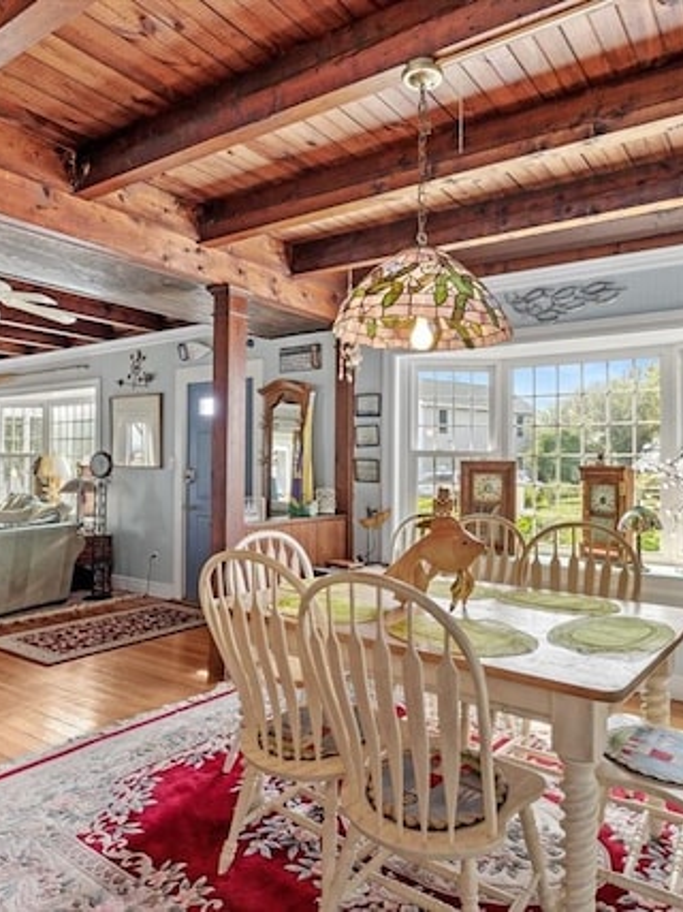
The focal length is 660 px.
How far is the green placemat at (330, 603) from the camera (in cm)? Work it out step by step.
Opposite edges: (277, 602), (377, 610)
Actual span ≈ 34.2 cm
Span in pixels = √((377 − 277)² + (610 − 602)²) = 100 px
Distance from the camera = focal length × actual span / span in pixels = 660 × 34.2 / 100 = 225.7 cm
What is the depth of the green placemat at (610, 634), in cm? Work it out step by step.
Opposite edges: (547, 635), (673, 635)
Actual span ≈ 37.8 cm
Span in pixels = 673 − 547 = 126 px
Distance from the camera = focal length × actual span / span in pixels = 660 × 37.8 / 126 = 198.0 cm
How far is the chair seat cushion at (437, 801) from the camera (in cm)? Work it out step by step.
Opposite edges: (366, 788), (509, 788)
Actual span ≈ 33.7 cm
Span in pixels = 509 − 366 = 143 px
Distance from the camera = focal length × actual span / span in pixels = 660 × 33.7 / 143 = 155.5 cm
